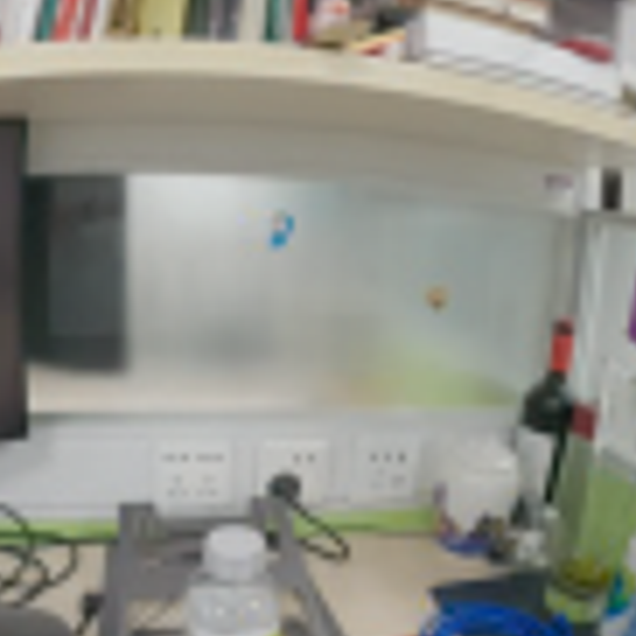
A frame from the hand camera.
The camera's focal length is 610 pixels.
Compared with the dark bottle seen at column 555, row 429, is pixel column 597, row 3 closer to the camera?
Yep
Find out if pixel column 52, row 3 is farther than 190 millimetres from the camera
Yep
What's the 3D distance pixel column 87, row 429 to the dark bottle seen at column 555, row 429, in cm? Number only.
54.1
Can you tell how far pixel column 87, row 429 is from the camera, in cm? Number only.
61.8
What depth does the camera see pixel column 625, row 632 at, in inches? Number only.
18.8
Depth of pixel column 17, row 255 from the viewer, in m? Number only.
0.518
